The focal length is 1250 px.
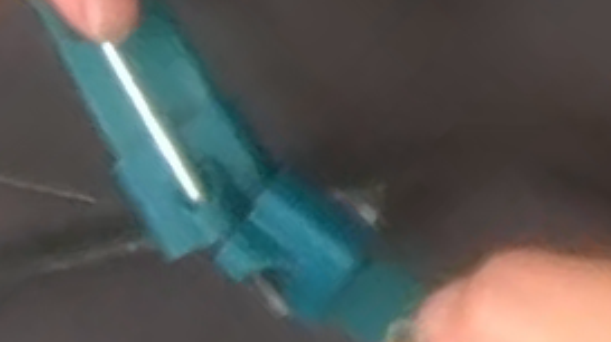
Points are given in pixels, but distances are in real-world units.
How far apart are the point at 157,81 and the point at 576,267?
0.331 ft

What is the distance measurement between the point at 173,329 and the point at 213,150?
10.1 centimetres

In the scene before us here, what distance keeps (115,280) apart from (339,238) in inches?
4.51

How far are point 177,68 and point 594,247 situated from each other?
15.8cm

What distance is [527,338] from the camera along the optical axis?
0.210 meters

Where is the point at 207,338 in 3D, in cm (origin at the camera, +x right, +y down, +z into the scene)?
(-2.8, 4.7, 35.1)

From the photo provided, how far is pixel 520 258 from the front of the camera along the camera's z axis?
216 millimetres

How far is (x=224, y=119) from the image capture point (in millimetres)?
267

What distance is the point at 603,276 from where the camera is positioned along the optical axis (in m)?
0.209

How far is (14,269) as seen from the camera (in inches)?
13.67

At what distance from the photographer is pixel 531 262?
215 mm

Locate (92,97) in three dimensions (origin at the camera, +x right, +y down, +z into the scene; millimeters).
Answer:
(-45, -16, 265)

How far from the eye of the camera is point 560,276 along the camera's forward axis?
211mm

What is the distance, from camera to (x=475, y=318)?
8.51 inches

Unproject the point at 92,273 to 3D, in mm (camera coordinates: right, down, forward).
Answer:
(-60, 29, 351)

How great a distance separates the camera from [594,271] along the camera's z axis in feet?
0.689
